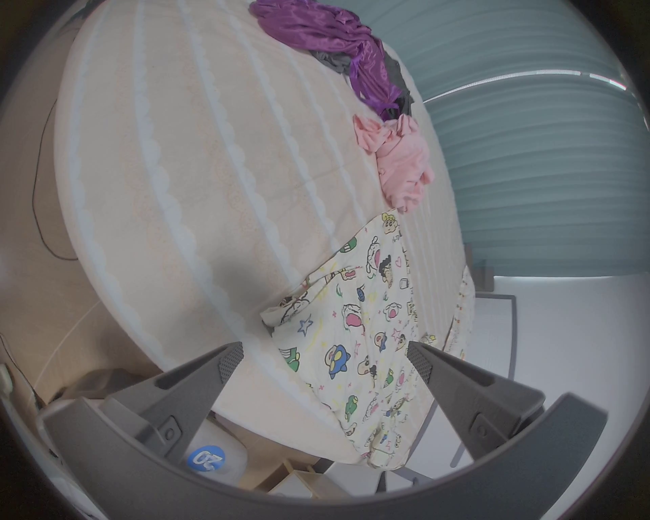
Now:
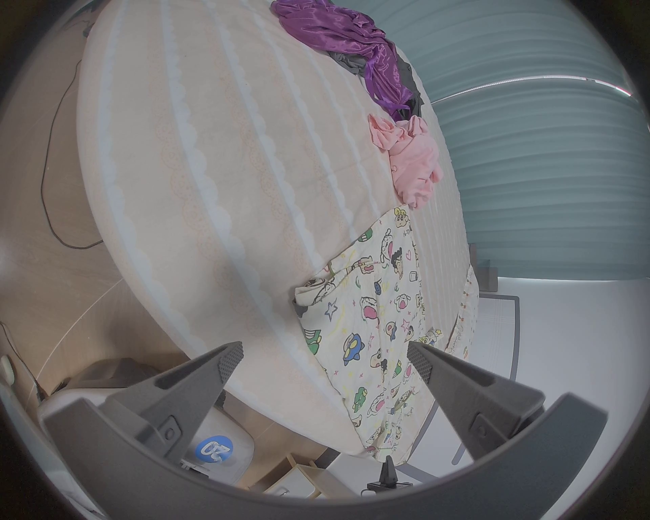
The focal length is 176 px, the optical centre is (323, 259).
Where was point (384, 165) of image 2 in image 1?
[371, 168]
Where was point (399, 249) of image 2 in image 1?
[388, 256]
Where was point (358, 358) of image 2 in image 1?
[345, 369]
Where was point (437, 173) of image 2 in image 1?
[428, 174]
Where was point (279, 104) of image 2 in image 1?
[251, 109]
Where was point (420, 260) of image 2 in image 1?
[412, 266]
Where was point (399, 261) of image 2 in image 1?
[388, 269]
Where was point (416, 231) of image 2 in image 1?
[407, 236]
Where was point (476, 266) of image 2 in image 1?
[472, 266]
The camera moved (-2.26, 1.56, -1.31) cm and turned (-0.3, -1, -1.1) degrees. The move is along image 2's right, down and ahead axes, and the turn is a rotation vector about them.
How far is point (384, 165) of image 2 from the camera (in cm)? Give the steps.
Same point in image 1: (371, 168)
Lens distortion: too large to triangulate
Estimated depth ≈ 31.3 cm
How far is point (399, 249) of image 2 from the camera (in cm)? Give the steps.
Same point in image 1: (388, 256)
Lens distortion: small
Corrected for the turn = (388, 256) rotated by (0.3, 1, 1.1) degrees = (392, 256)
Shift in x = 392 - 399 = -7 px, too small to triangulate
Estimated depth ≈ 33.0 cm
